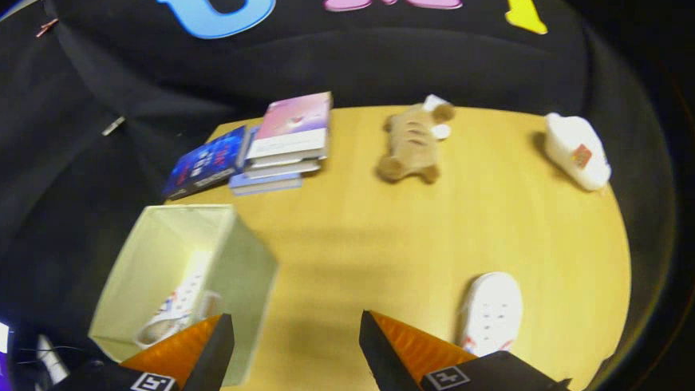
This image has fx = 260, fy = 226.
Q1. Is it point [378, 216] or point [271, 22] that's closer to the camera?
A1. Point [378, 216]

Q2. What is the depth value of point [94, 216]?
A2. 24.3 inches

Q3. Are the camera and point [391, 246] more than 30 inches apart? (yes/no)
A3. No

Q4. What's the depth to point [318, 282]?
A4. 15.2 inches

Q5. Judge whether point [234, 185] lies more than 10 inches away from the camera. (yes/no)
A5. Yes

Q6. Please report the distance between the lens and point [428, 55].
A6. 23.6 inches

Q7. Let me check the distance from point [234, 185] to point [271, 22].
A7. 21.2 inches

